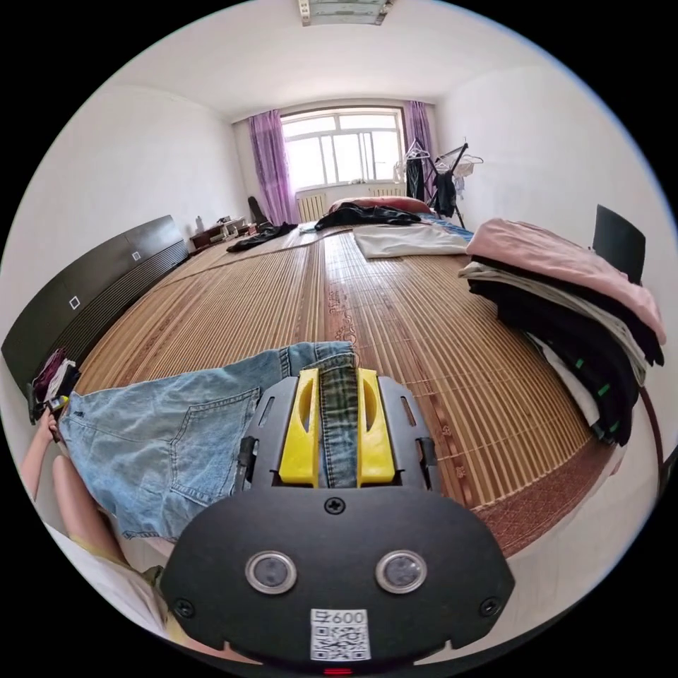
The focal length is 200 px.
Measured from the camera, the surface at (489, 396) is 28.8 cm away.
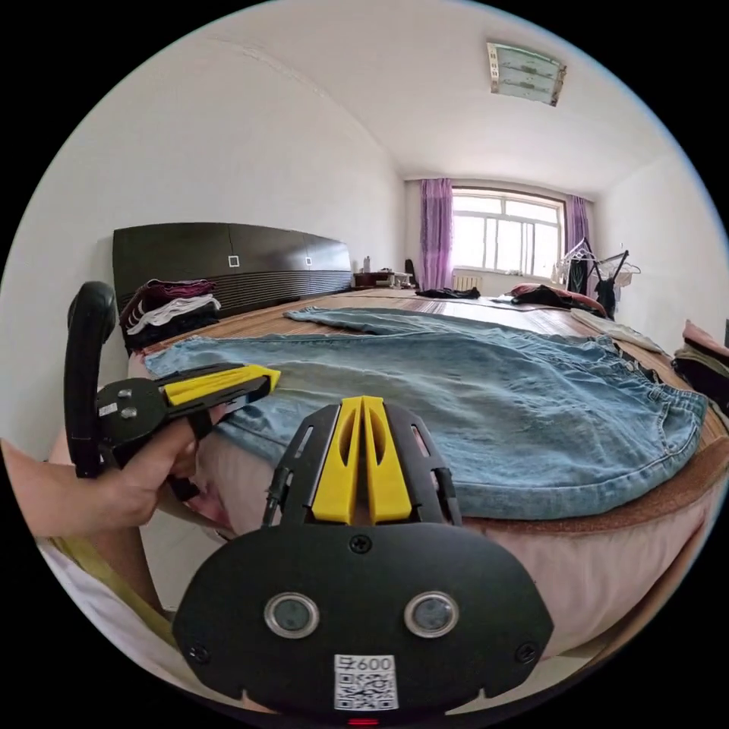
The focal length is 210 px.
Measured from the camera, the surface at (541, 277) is 381.3 cm away.
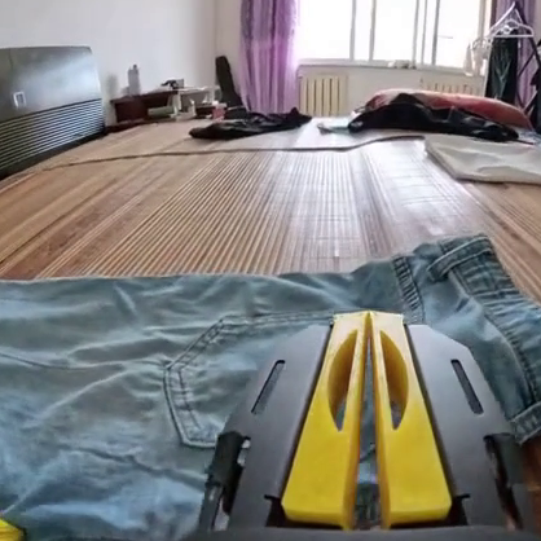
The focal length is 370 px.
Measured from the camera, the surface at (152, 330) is 46.7 cm away.
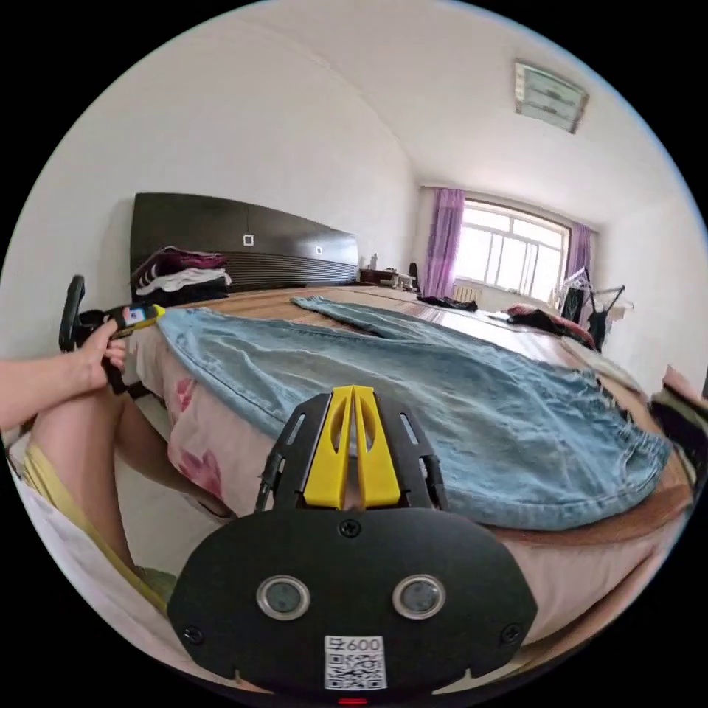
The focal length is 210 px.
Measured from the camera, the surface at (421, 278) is 517.3 cm away.
